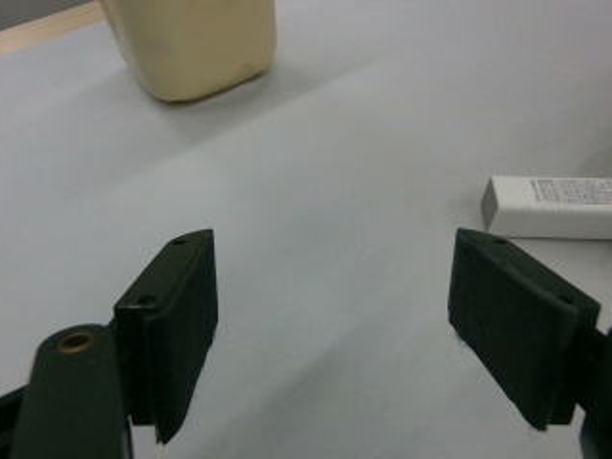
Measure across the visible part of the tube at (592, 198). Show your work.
Physical span ≈ 2.4 cm
Edge pixels: (592, 237), (593, 178)
Apparent span = √((593 - 592)² + (237 - 178)²) = 59 px
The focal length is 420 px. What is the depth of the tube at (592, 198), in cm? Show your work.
Distance from the camera = focal length · physical span / apparent span = 420 · 2.4 / 59 = 17.1 cm
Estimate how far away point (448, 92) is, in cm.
25.0
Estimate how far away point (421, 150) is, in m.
0.22
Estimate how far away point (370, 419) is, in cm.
13.4
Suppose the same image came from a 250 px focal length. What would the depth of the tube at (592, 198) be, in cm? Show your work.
Distance from the camera = focal length · physical span / apparent span = 250 · 2.4 / 59 = 10.2 cm
